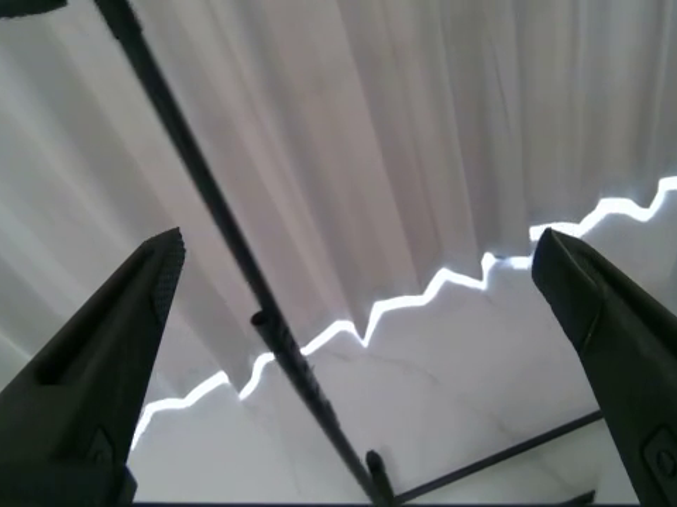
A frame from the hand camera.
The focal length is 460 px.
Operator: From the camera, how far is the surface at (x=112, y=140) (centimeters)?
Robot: 97.8
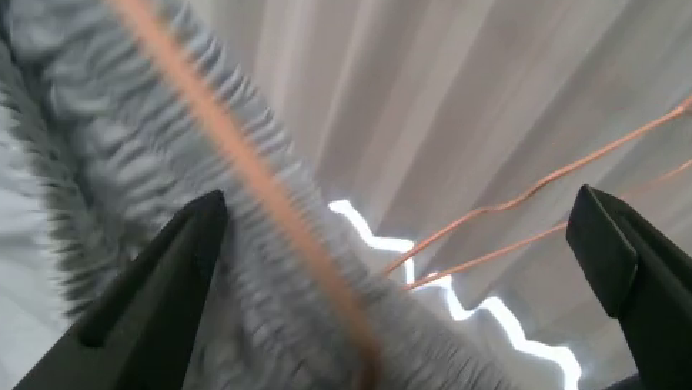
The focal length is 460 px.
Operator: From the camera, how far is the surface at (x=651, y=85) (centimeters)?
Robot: 82.7
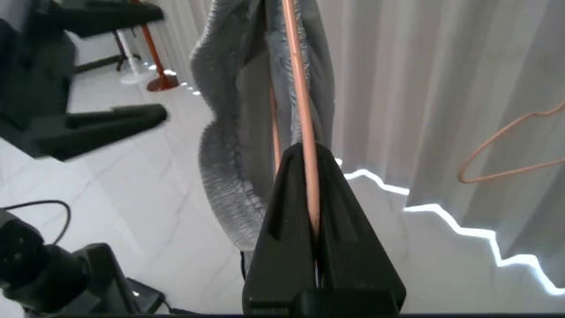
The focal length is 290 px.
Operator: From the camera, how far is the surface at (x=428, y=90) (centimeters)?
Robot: 113.5
